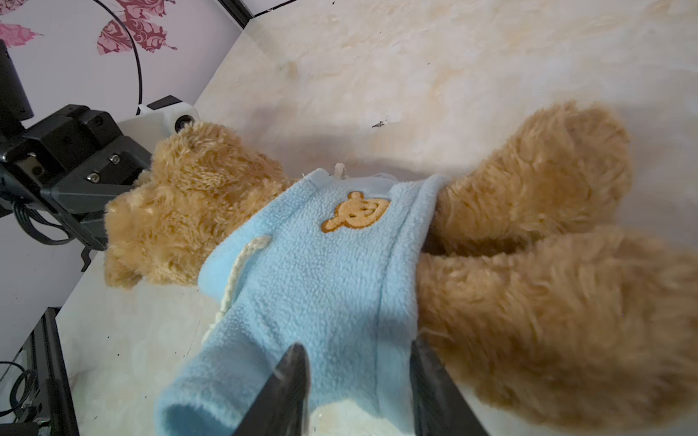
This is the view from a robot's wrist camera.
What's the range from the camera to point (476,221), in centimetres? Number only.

13.8

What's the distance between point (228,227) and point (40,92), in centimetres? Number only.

63.3

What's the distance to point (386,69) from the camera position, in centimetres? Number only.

31.4

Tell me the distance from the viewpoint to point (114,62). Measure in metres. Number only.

0.576

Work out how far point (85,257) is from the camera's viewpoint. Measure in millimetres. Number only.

618

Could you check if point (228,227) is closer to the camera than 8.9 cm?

No.

